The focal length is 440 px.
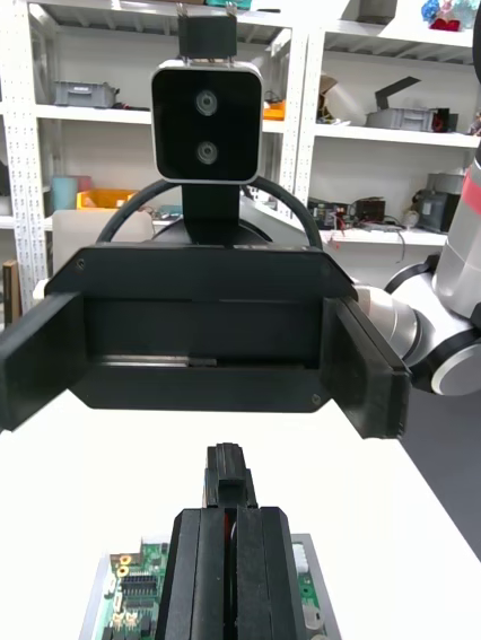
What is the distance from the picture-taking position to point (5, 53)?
2051mm

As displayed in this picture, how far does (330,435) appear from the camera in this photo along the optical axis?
85.3 centimetres

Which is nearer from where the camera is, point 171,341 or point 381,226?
point 171,341

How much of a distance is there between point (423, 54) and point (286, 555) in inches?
123.30

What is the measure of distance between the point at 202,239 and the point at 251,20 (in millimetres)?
2358

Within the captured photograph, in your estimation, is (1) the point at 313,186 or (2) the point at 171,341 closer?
(2) the point at 171,341

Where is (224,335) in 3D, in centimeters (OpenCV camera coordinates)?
(-0.6, 0.6, 17.4)

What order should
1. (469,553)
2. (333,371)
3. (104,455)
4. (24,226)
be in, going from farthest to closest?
(24,226), (104,455), (469,553), (333,371)

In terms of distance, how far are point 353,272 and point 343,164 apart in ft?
2.371

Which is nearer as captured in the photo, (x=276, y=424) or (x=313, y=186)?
(x=276, y=424)

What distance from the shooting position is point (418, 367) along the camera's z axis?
0.429 m

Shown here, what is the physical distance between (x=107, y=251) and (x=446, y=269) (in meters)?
0.343

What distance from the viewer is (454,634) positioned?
1.609ft

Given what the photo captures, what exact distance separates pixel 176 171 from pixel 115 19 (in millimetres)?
2598

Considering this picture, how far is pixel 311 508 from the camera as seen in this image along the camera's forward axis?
66.1 centimetres

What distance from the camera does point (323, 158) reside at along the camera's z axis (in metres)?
2.886

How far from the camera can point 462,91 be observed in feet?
9.101

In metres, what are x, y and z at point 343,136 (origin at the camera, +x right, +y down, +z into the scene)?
(0.564, -1.007, 2.410)

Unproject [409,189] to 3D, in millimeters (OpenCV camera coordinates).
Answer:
(1160, -902, 3032)

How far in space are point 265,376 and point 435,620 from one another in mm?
512

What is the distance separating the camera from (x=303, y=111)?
230.4 centimetres

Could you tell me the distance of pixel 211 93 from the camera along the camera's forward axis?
0.539 ft

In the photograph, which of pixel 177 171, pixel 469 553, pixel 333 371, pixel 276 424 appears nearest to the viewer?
pixel 333 371
